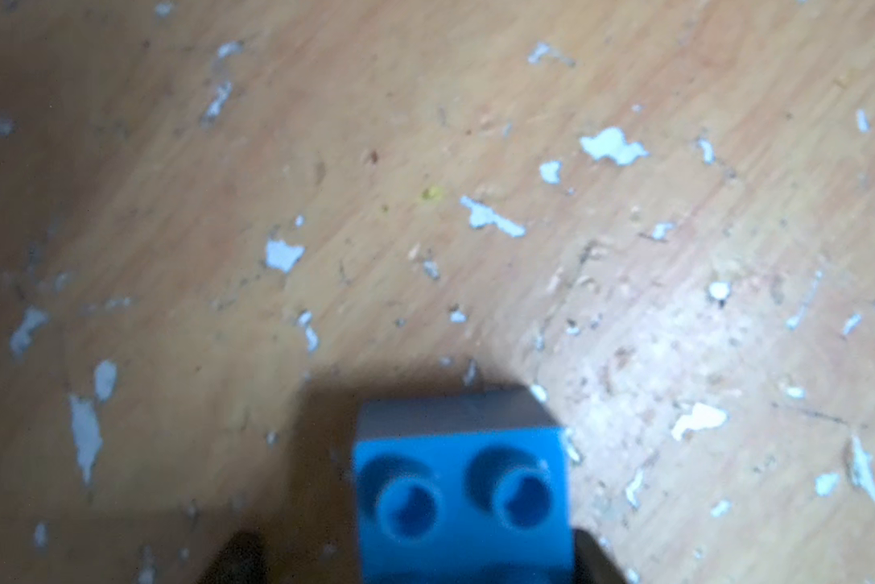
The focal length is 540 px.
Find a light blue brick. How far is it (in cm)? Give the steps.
Location: (463, 563)
Edge pixels: (362, 570), (575, 555)
Size in pixels = √((575 − 362)² + (570 − 555)²) = 214 px
Real size ≈ 3.0 cm
Depth = focal length × real size ÷ size in pixels = 540 × 3.0 ÷ 214 = 7.6 cm
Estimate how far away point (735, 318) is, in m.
0.10
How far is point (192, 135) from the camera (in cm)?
9.0
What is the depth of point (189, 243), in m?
0.09
